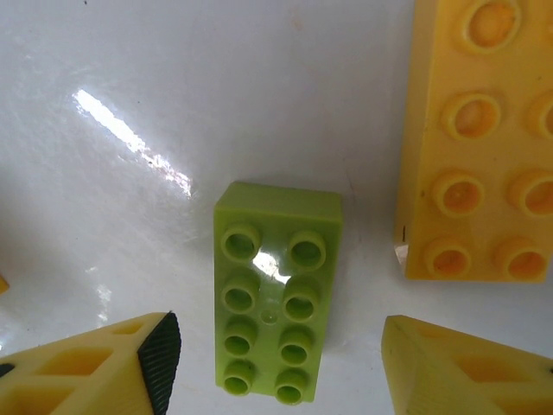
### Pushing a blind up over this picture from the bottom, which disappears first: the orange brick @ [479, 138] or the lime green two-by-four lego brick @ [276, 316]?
the lime green two-by-four lego brick

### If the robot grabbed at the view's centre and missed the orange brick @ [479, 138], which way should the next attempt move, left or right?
right

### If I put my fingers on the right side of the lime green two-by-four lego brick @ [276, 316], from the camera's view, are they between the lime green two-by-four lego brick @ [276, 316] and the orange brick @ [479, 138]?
yes

